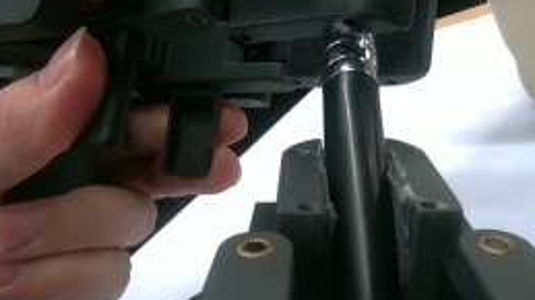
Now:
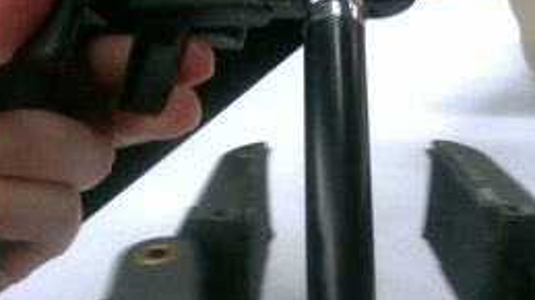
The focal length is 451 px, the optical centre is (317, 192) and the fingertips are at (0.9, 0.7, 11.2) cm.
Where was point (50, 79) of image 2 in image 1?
[95, 153]
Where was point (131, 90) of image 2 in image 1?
[173, 155]
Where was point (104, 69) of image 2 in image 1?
[144, 137]
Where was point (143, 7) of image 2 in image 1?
[176, 80]
